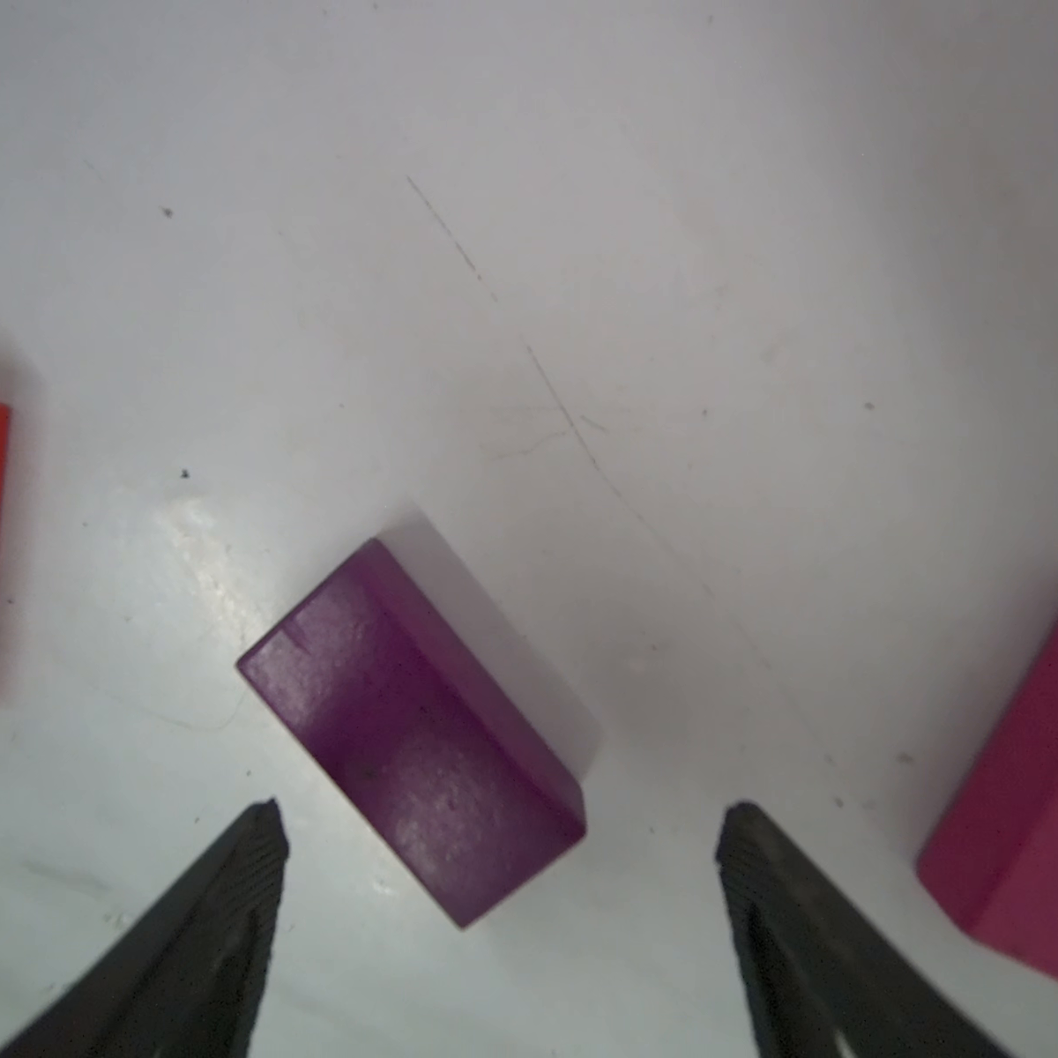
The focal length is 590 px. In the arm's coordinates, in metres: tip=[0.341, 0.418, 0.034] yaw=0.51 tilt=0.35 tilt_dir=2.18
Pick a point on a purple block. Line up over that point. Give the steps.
Purple block: pixel (405, 725)
Where the gripper would land: (502, 832)
Error right in the image ~ -0.016 m
Error up in the image ~ 0.017 m
Image right, in the arm's axes = (cos(yaw), sin(yaw)) = (cos(0.51), sin(0.51)) = (0.873, 0.488)
Image up, in the arm's axes = (-sin(yaw), cos(yaw)) = (-0.488, 0.873)
Move = error right * image right + error up * image up = -0.016 * (0.873, 0.488) + 0.017 * (-0.488, 0.873) = (-0.022, 0.007) m
Goal = tip + move = (0.341, 0.418) + (-0.022, 0.007) = (0.319, 0.425) m
Length of the move = sqrt((-0.022)**2 + 0.007**2) = 0.023 m
Lined up before moving (within 0.02 m)? 0.023 >= 0.02, so no
